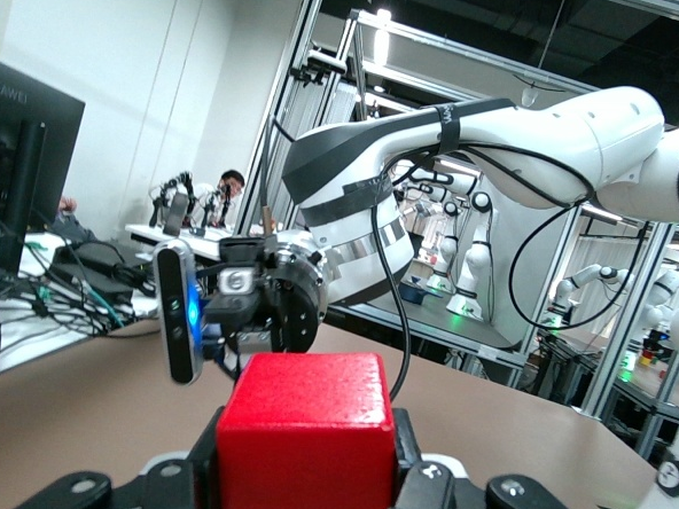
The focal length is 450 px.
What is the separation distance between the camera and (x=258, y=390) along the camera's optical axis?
0.137 meters

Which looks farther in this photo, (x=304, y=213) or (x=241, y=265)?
(x=304, y=213)

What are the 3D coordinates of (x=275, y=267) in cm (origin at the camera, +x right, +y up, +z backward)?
(-4.7, -1.0, -32.7)

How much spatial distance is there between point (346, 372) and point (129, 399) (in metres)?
0.604

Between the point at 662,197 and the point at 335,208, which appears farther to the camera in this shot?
the point at 662,197

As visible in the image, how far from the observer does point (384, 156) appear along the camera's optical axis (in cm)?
39.0

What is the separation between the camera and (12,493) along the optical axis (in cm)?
41.5

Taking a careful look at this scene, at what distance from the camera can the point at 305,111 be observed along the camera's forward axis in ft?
5.000

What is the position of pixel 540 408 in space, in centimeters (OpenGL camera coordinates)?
(57.7, -44.3, -125.8)

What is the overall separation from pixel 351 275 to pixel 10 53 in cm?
324.4

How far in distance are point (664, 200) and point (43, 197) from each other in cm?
119.7

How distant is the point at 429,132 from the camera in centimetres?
39.7

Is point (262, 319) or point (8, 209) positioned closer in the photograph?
point (262, 319)

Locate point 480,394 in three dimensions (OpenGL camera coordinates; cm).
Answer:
(38.5, -38.6, -121.0)

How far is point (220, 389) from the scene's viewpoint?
2.503 ft

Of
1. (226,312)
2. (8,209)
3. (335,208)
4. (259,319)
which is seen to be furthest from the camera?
(8,209)

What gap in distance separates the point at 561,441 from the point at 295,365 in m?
1.116

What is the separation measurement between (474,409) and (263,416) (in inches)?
42.01

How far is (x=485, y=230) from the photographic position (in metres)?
2.855

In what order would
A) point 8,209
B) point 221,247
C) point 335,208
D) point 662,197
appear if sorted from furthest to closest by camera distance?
point 8,209 → point 662,197 → point 335,208 → point 221,247

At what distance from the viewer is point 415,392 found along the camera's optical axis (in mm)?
1065

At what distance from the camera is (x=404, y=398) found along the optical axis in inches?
39.50

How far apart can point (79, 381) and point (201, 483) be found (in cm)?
63.8
